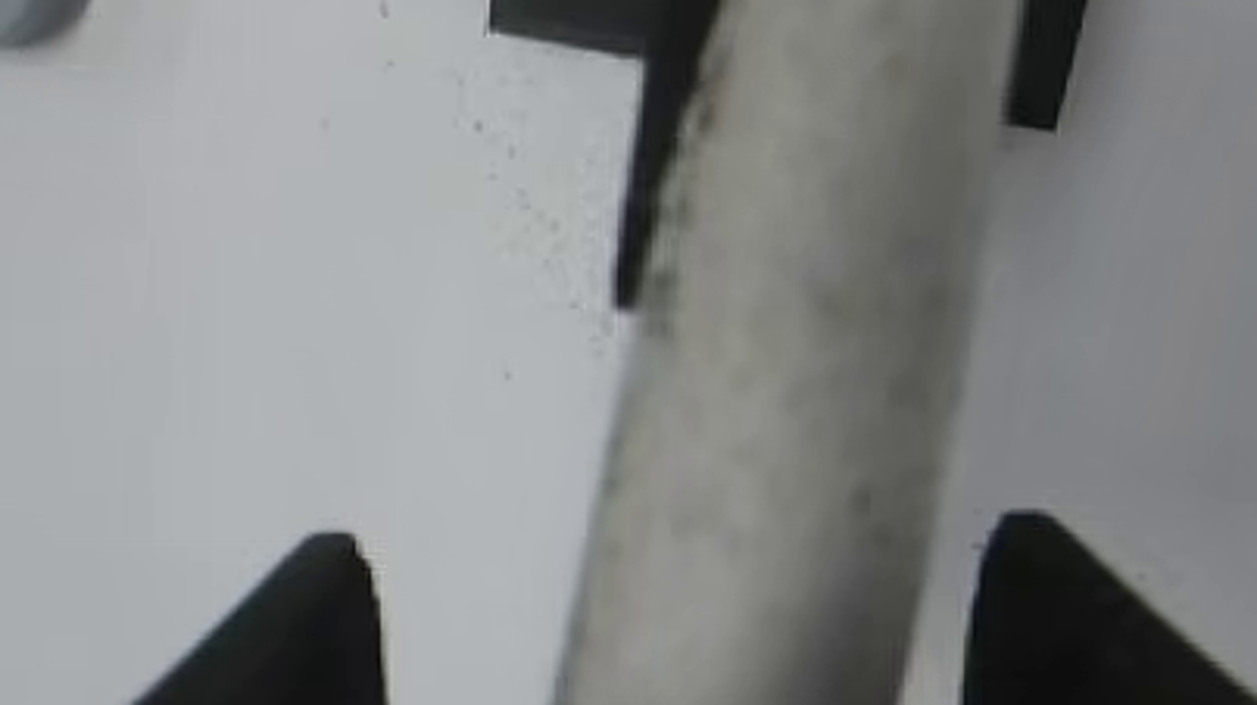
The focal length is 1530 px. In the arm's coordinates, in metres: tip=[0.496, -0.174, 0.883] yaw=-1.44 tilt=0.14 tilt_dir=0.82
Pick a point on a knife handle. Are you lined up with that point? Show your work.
Knife handle: pixel (781, 450)
Spot straight below the gripper: (677, 650)
Gap right in the image ≈ 0.008 m
Gap up in the image ≈ 0.034 m
Image right, in the arm's axes = (cos(yaw), sin(yaw)) = (cos(-1.44), sin(-1.44)) = (0.130, -0.991)
Image up, in the arm's axes = (-sin(yaw), cos(yaw)) = (0.991, 0.130)
Move = gap right × image right + gap up × image up = 0.008 × (0.130, -0.991) + 0.034 × (0.991, 0.130) = (0.035, -0.004) m
Target = tip + move = (0.496, -0.174) + (0.035, -0.004) = (0.531, -0.178) m
Length of the move = √(0.035² + (-0.004)²) = 0.035 m
Lined up (within 0.02 m)? 0.035 ≥ 0.02, so no
